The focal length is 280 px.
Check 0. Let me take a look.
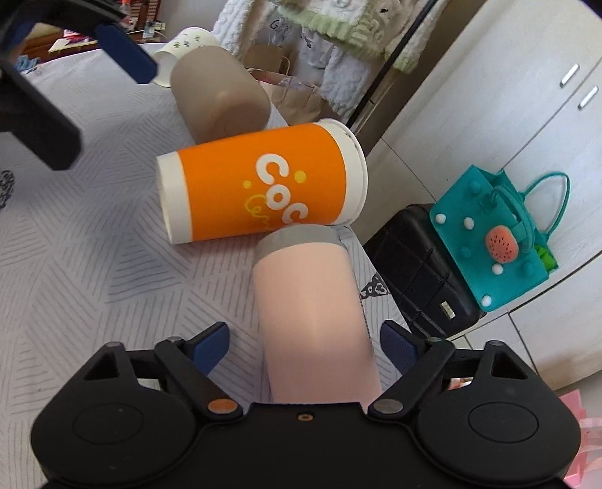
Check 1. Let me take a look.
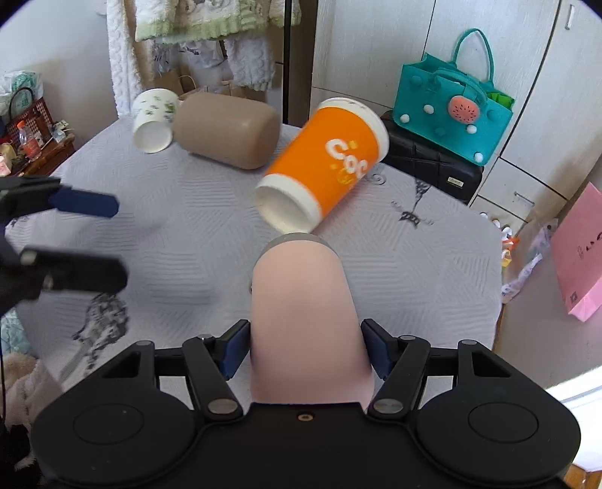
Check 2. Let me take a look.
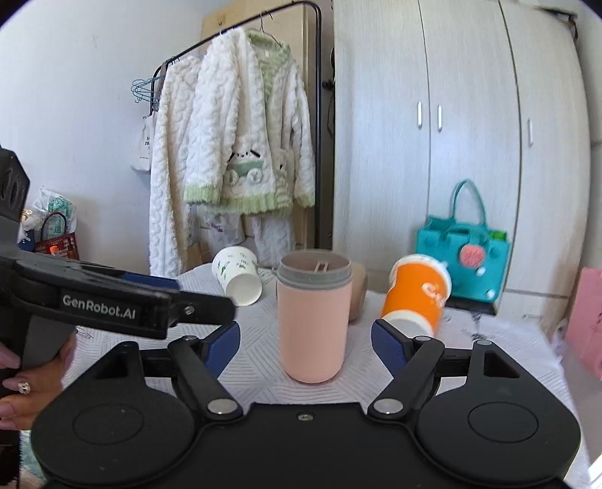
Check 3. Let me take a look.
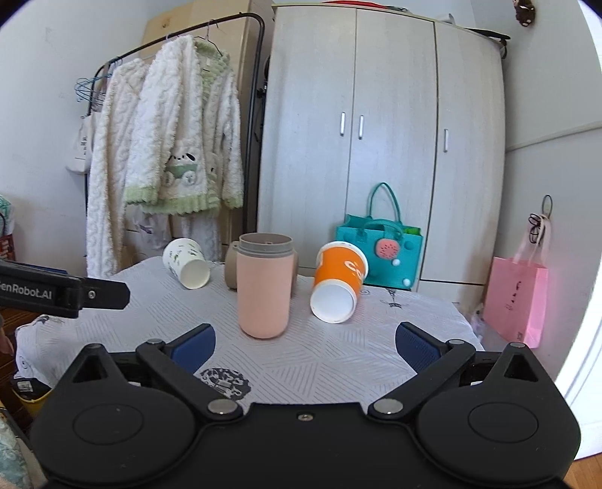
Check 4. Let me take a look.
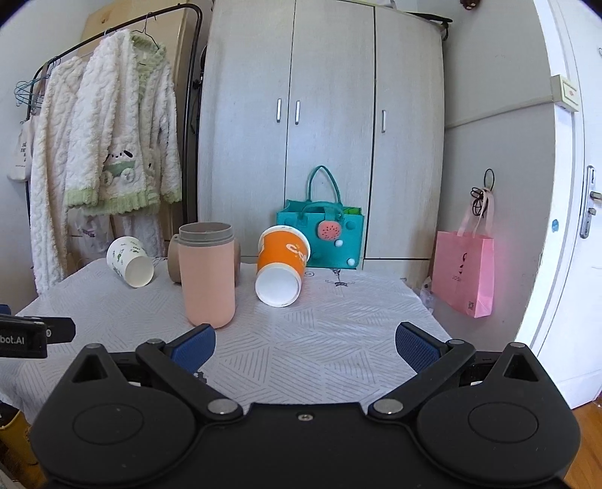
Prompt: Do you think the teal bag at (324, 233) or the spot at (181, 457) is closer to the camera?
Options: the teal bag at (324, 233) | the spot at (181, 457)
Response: the spot at (181, 457)

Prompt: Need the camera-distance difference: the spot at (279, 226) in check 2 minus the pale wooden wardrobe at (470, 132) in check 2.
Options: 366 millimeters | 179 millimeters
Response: 366 millimeters

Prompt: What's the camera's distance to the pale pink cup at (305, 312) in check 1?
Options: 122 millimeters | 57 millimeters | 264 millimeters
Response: 122 millimeters

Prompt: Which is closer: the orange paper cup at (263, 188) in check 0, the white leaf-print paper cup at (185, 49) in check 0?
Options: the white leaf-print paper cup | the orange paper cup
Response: the orange paper cup

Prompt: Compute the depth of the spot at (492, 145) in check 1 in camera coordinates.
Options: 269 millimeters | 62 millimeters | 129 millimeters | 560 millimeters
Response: 560 millimeters

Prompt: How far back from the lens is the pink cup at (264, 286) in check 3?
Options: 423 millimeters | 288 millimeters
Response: 288 millimeters

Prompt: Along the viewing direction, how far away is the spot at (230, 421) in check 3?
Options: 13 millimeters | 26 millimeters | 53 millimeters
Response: 53 millimeters

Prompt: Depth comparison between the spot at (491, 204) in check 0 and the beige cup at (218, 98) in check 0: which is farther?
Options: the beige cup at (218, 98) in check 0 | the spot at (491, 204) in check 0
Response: the spot at (491, 204) in check 0

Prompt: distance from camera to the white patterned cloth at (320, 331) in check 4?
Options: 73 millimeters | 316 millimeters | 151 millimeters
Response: 316 millimeters

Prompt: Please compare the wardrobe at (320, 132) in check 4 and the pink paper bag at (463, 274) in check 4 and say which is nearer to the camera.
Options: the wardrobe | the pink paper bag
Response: the pink paper bag

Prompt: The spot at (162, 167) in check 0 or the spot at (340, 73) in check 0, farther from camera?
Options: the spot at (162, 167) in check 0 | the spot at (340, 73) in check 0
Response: the spot at (340, 73) in check 0

